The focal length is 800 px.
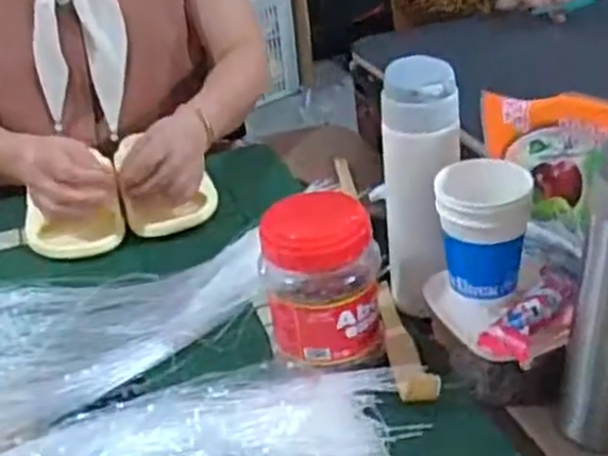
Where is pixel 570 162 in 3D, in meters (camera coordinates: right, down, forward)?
(0.197, -0.049, 0.585)

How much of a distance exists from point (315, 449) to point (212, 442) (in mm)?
74

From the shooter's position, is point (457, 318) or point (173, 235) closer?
point (457, 318)

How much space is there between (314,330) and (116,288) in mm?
194

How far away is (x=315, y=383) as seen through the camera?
605 mm

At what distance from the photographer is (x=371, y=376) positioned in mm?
635

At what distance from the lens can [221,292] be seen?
78.6cm

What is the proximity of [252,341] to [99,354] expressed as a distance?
13.1 cm

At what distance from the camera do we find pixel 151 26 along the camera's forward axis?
3.618 feet

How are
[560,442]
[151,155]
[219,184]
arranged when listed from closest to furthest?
[560,442]
[151,155]
[219,184]

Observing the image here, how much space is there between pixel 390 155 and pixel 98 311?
0.958 feet

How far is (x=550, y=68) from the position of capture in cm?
123.0

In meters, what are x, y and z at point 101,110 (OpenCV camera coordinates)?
(-0.273, -0.159, 1.101)

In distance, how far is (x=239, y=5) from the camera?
1150 millimetres

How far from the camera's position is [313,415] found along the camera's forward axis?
0.585 metres

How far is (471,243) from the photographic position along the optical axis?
1.992 feet

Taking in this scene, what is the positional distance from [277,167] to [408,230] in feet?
1.185

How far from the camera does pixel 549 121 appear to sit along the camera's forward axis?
598mm

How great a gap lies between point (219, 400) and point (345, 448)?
0.324 feet

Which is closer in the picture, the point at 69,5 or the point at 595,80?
the point at 69,5

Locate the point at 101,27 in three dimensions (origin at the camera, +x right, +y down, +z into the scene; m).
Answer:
(-0.267, -0.265, 1.076)

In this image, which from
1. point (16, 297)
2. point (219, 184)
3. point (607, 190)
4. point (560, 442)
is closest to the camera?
point (607, 190)

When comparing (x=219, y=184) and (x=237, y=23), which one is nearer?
(x=219, y=184)
